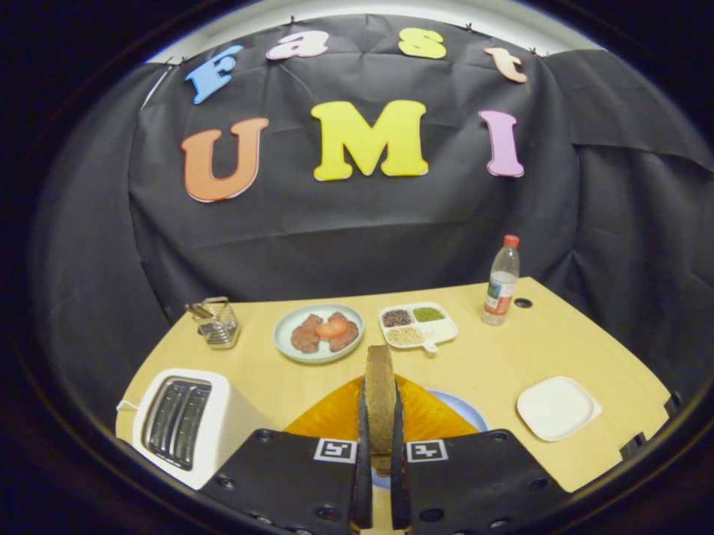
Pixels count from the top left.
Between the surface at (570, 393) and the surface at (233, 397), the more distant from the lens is the surface at (570, 393).
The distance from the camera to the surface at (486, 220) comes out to 29.2 inches.
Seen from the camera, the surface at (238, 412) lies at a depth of 6.7 inches.
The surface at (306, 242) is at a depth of 28.8 inches.
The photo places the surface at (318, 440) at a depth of 2.5 inches.
